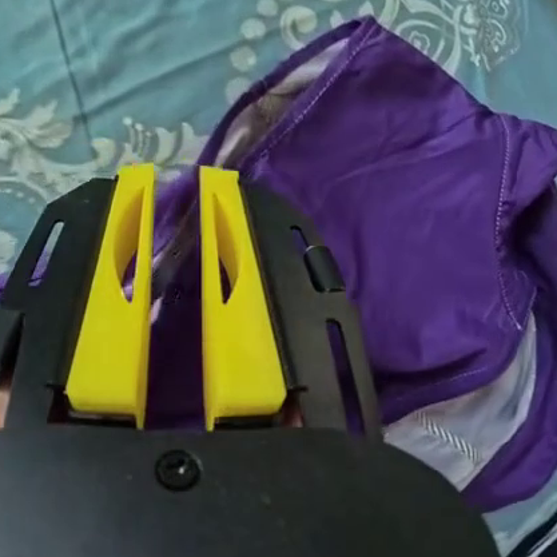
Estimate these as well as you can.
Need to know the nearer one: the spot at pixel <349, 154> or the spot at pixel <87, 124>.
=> the spot at pixel <87, 124>
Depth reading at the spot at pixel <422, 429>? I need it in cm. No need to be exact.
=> about 33cm
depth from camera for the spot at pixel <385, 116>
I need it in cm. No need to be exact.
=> about 27cm
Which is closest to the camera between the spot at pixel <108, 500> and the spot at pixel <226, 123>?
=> the spot at pixel <108, 500>
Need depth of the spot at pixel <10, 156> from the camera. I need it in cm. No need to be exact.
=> about 20cm
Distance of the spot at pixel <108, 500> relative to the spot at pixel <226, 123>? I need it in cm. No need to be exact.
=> about 23cm
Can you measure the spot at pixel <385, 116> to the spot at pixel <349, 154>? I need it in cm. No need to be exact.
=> about 5cm
